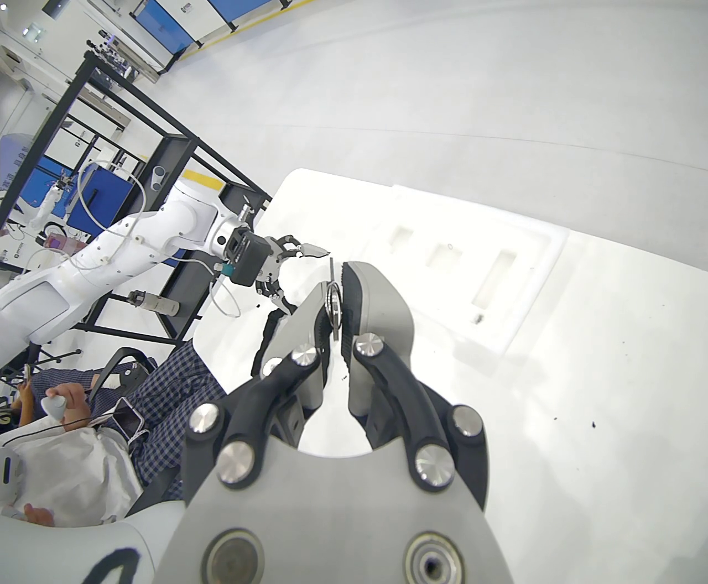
Q: Report the depth difference of the point at (100,208) with respect to the key at (334,301).
A: 141.0 cm.
Q: In the actual world, the point at (559,281) is how far from the point at (243,362)?
A: 64.3 cm.
Q: What distance separates the point at (131,130) from the camera?
A: 429.8 cm.
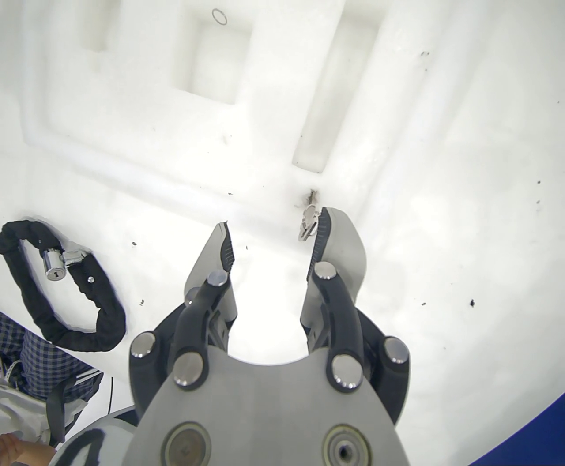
Q: In the actual world, the white foam tray at (133,132) is how far from the point at (88,70)?
A: 6.1 cm.
Q: What distance separates the white foam tray at (133,132) from the camera?
A: 15.3 cm.
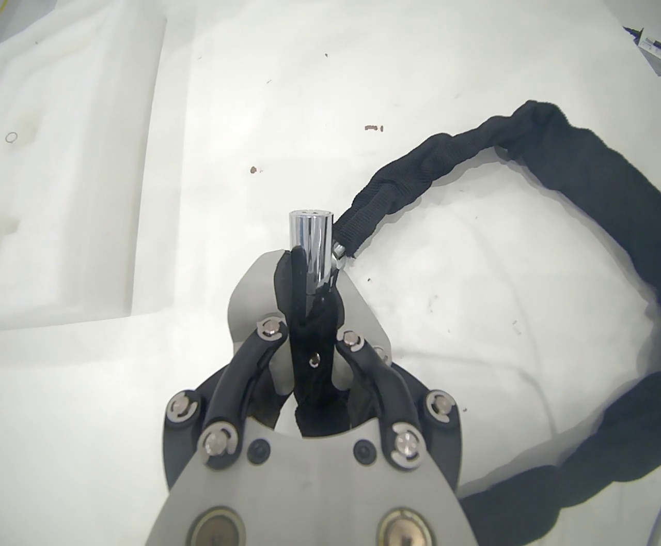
Q: In the actual world, the sleeve at (567,140) is how far from the chrome cylinder at (309,242)?
A: 13.3 cm.
Q: What distance separates the point at (366,53) from the camera?
A: 17.0 cm.
